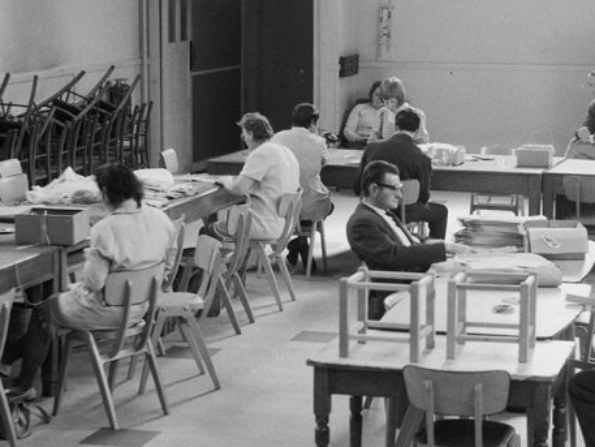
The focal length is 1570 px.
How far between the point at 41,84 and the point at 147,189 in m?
4.42

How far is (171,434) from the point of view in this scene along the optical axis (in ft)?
23.9

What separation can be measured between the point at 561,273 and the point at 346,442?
4.24 ft

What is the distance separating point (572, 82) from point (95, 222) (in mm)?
7653

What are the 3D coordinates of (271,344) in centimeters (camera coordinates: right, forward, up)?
(-15, 899, -69)

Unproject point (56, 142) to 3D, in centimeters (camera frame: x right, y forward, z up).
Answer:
(-203, 1333, 68)

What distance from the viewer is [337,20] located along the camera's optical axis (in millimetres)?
15035

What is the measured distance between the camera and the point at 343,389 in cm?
572

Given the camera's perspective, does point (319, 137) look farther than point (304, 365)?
Yes

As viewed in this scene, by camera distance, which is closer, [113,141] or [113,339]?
[113,339]

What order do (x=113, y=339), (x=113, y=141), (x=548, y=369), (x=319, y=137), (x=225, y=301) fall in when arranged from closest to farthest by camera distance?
1. (x=548, y=369)
2. (x=113, y=339)
3. (x=225, y=301)
4. (x=319, y=137)
5. (x=113, y=141)

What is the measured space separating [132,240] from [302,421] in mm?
1177

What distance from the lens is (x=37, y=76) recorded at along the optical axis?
43.5 ft

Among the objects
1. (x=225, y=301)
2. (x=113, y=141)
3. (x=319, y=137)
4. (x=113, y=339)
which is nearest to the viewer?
(x=113, y=339)

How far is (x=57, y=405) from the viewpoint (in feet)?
25.0

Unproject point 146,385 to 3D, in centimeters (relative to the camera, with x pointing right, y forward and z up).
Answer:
(-78, 811, -83)

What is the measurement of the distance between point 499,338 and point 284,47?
41.2ft

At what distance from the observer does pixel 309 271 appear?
10.9 meters

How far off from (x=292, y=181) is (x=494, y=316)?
12.4 ft

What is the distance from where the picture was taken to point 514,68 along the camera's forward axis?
49.4ft

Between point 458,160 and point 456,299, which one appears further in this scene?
point 458,160

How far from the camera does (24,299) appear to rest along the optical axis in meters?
7.96

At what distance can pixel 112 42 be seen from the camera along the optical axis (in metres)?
15.2
